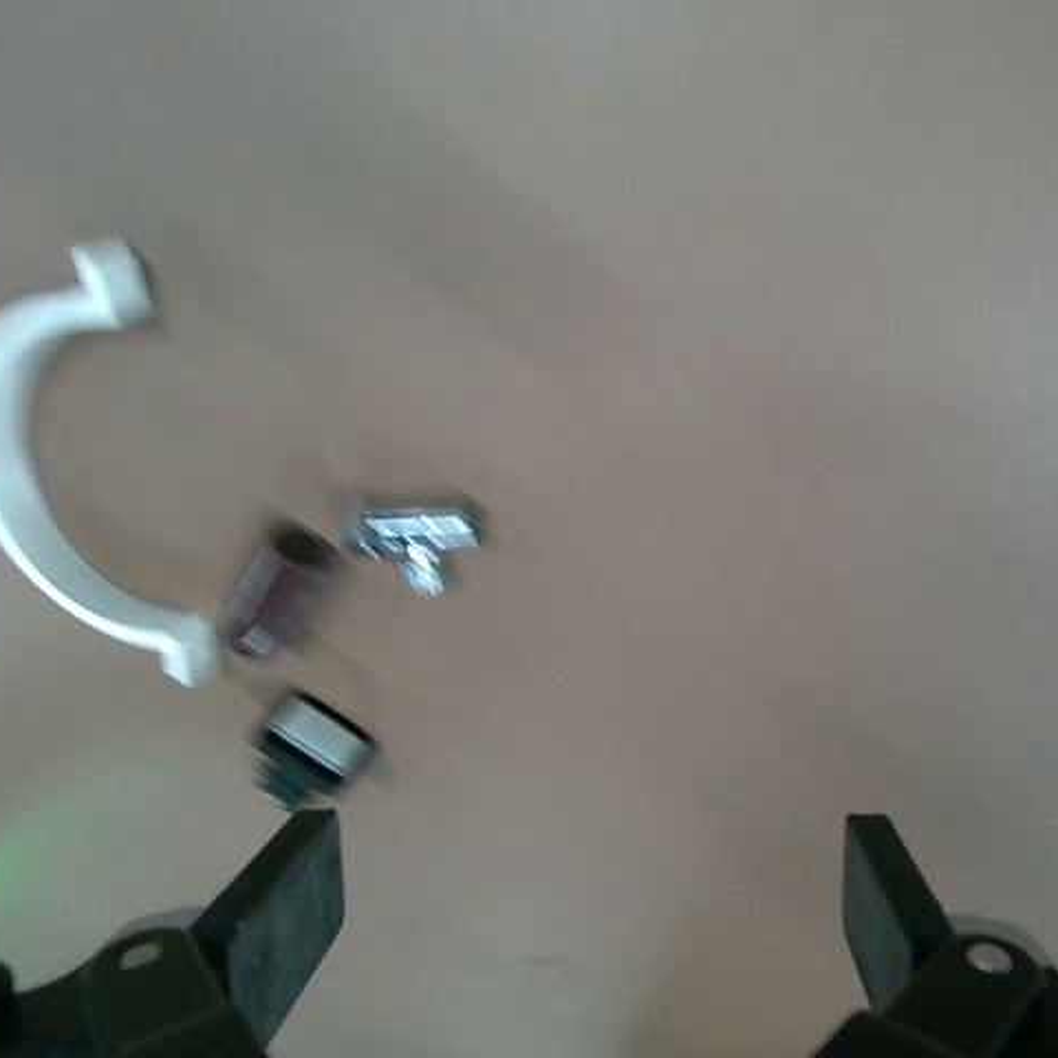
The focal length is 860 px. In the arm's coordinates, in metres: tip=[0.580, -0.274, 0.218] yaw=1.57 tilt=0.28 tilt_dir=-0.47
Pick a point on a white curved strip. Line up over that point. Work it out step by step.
White curved strip: pixel (9, 351)
Spot straight below the gripper: (686, 518)
Error right in the image: about -0.292 m
Error up in the image: about 0.073 m
Image right, in the arm's axes = (cos(yaw), sin(yaw)) = (cos(1.57), sin(1.57)) = (0.001, 1.000)
Image up, in the arm's axes = (-sin(yaw), cos(yaw)) = (-1.000, 0.001)
Move = error right * image right + error up * image up = -0.292 * (0.001, 1.000) + 0.073 * (-1.000, 0.001) = (-0.073, -0.292) m
Goal = tip + move = (0.580, -0.274) + (-0.073, -0.292) = (0.507, -0.566) m
Length of the move = sqrt((-0.073)^2 + (-0.292)^2) = 0.301 m
Lined up before moving (within 0.02 m)? 0.301 >= 0.02, so no
